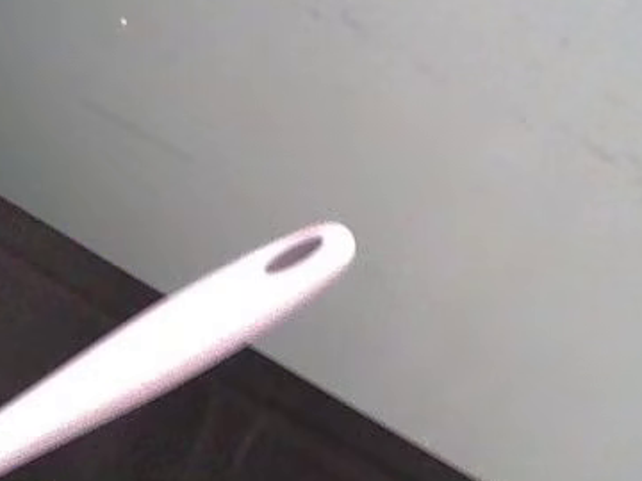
The actual distance between the surface at (279, 285) and the surface at (587, 50) is close to 21.3 inches.
The camera's distance to the surface at (587, 50) comes out to 23.3 inches.
The camera is separated from the surface at (437, 435) by 29.4 inches.
The distance from the camera to the surface at (246, 171) is 27.1 inches.
The surface at (402, 47) lies at roughly 24.4 inches from the camera.
In this image, the depth of the surface at (279, 285) is roughly 4.8 inches.
